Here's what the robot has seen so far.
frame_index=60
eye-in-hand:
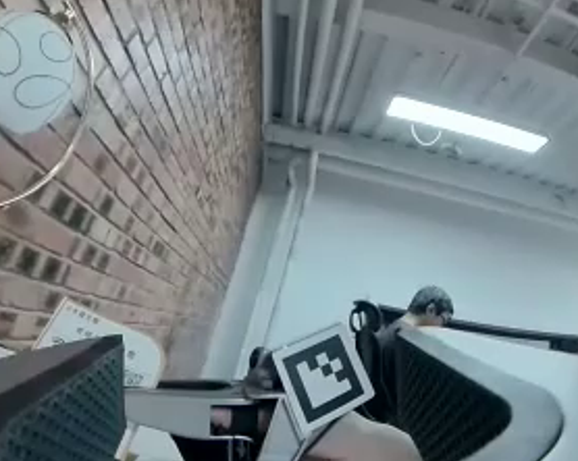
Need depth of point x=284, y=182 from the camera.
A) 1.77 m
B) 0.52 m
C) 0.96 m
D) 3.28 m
D) 3.28 m

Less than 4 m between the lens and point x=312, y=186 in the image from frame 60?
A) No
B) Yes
B) Yes

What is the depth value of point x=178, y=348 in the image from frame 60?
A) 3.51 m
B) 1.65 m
B) 1.65 m

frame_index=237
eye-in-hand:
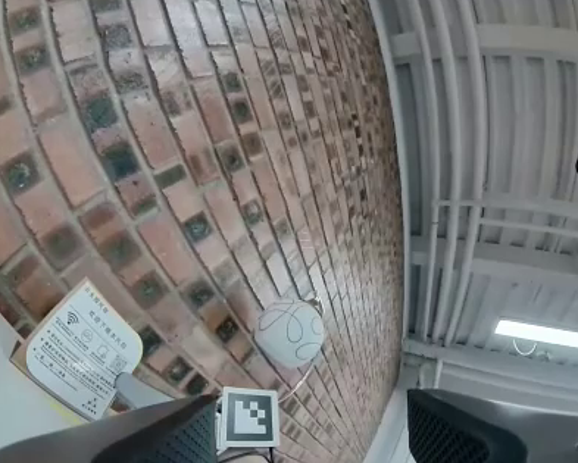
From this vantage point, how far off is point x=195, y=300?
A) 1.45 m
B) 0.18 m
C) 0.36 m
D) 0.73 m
C) 0.36 m

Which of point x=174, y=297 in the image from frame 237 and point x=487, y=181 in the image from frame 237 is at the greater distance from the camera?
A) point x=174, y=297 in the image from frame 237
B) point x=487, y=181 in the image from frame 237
B) point x=487, y=181 in the image from frame 237

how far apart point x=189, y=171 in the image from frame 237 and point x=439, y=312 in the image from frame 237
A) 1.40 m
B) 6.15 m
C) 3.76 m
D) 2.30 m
D) 2.30 m

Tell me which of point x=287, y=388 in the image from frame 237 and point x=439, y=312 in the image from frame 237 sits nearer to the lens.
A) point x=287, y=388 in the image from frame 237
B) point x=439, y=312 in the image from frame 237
A) point x=287, y=388 in the image from frame 237

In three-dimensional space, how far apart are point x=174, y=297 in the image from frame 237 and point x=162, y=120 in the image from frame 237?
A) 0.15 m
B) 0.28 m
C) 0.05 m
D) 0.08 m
B) 0.28 m

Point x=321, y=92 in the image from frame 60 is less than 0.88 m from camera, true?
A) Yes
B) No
B) No

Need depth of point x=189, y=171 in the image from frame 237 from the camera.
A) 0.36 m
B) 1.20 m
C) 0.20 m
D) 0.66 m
A) 0.36 m

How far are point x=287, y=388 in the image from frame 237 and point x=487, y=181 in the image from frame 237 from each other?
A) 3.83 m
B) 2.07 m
B) 2.07 m

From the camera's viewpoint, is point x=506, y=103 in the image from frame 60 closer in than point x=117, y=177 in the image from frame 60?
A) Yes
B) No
B) No

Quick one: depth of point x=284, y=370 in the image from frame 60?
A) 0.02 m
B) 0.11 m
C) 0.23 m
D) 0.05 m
C) 0.23 m

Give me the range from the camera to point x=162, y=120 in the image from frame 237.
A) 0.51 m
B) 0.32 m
B) 0.32 m

